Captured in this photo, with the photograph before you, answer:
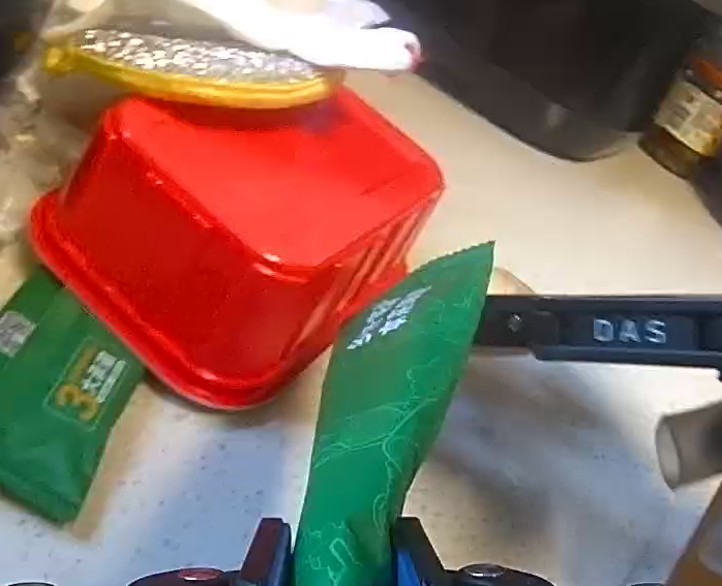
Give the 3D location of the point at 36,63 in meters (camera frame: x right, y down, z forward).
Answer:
(-0.131, -0.096, 0.286)

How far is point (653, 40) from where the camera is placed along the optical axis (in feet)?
1.767

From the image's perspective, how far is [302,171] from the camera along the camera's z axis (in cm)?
27.3

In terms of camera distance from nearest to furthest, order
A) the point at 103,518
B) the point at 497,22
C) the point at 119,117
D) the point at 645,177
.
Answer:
the point at 103,518, the point at 119,117, the point at 497,22, the point at 645,177

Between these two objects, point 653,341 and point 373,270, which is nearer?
point 653,341

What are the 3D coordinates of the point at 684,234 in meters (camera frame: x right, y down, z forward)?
(0.267, -0.052, 0.599)

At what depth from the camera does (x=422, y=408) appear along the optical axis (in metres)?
0.137

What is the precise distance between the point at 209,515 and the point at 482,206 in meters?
0.294

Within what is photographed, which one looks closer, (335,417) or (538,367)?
(335,417)

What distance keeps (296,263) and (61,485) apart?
0.097 metres

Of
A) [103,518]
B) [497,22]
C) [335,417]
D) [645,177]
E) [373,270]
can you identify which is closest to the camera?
[335,417]

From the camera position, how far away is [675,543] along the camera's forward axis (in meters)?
0.298

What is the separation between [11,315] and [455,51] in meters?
0.443

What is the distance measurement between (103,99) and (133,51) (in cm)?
2.2

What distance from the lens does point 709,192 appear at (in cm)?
71.9

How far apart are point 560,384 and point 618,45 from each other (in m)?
0.312

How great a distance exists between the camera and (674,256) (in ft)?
1.803

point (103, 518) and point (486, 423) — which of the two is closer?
point (103, 518)

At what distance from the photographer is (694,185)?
0.727m

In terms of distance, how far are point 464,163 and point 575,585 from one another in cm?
31.3

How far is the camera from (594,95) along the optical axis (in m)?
0.564

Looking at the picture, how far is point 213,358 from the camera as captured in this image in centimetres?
24.7

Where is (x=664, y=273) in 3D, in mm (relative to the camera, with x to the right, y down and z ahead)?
(213, -16, 515)
